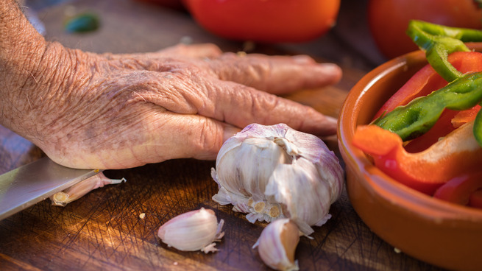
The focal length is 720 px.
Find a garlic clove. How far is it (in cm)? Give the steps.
Position in the image: (82, 189)
Edge pixels: (51, 201), (124, 178)
Apparent span = √((124 − 51)² + (201 − 178)²) = 77 px
Real span ≈ 3.4 cm
Distance = focal length × real span ÷ apparent span = 720 × 3.4 ÷ 77 = 31.8 cm
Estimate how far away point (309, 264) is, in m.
0.287
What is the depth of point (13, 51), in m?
0.319
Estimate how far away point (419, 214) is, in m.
0.262
